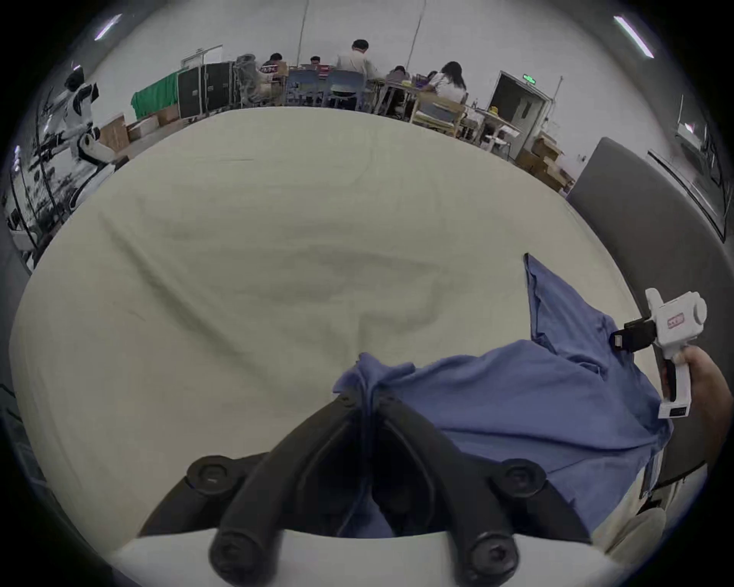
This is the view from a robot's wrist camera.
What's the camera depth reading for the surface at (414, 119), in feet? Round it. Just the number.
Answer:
6
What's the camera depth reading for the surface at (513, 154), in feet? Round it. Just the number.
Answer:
14
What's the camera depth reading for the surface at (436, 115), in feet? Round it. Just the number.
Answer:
6
